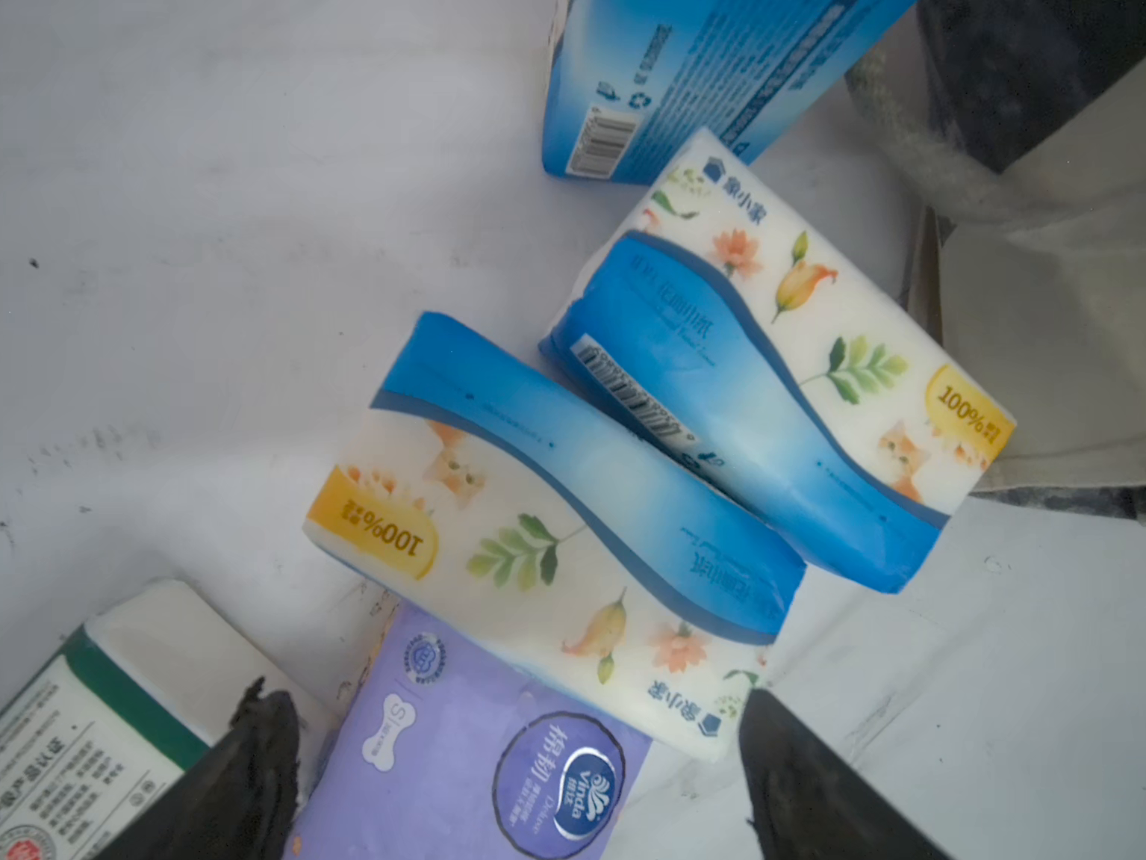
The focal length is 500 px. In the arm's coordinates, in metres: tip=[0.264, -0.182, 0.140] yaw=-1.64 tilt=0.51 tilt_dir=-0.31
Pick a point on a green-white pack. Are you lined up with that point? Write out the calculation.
Green-white pack: pixel (45, 760)
Where the gripper would land: (503, 644)
Offset right in the picture ≈ -0.136 m
Offset up in the picture ≈ -0.038 m
Picture right, in the arm's axes = (cos(yaw), sin(yaw)) = (cos(-1.64), sin(-1.64)) = (-0.069, -0.998)
Picture up, in the arm's axes = (-sin(yaw), cos(yaw)) = (0.998, -0.069)
Move = offset right × picture right + offset up × picture up = -0.136 × (-0.069, -0.998) + (-0.038) × (0.998, -0.069) = (-0.029, 0.138) m
New position = tip + move = (0.264, -0.182) + (-0.029, 0.138) = (0.235, -0.044) m
Distance to move = √((-0.029)² + 0.138²) = 0.141 m
Lined up (within 0.02 m)? 0.141 ≥ 0.02, so no
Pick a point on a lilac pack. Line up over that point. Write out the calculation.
Lilac pack: pixel (470, 775)
Where the gripper would land: (503, 644)
Offset right in the picture ≈ -0.007 m
Offset up in the picture ≈ -0.052 m
Picture right, in the arm's axes = (cos(yaw), sin(yaw)) = (cos(-1.64), sin(-1.64)) = (-0.069, -0.998)
Picture up, in the arm's axes = (-sin(yaw), cos(yaw)) = (0.998, -0.069)
Move = offset right × picture right + offset up × picture up = -0.007 × (-0.069, -0.998) + (-0.052) × (0.998, -0.069) = (-0.051, 0.011) m
New position = tip + move = (0.264, -0.182) + (-0.051, 0.011) = (0.213, -0.171) m
Distance to move = √((-0.051)² + 0.011²) = 0.052 m
Lined up before moving (within 0.02 m)? 0.052 ≥ 0.02, so no
